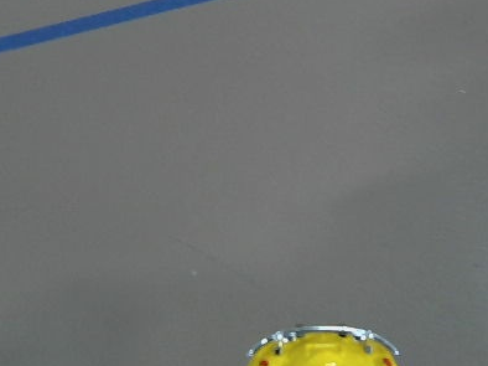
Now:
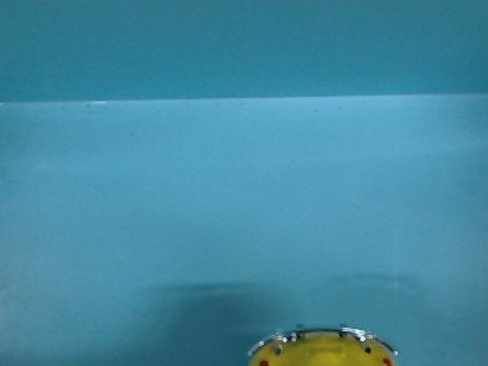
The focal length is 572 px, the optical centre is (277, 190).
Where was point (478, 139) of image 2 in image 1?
out of view
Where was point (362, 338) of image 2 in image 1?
moved
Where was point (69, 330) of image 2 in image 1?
out of view
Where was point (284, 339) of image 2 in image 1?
moved
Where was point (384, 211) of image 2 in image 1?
out of view
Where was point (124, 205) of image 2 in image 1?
out of view
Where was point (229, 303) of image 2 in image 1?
out of view
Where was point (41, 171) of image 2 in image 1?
out of view
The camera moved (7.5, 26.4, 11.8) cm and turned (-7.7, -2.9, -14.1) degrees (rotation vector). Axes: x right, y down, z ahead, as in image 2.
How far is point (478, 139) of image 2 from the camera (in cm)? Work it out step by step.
Same point in image 1: out of view, so can't triangulate
Estimated depth ≈ 21.5 cm
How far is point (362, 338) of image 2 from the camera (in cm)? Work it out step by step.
Same point in image 1: it moved, so can't triangulate
Estimated depth ≈ 14.8 cm
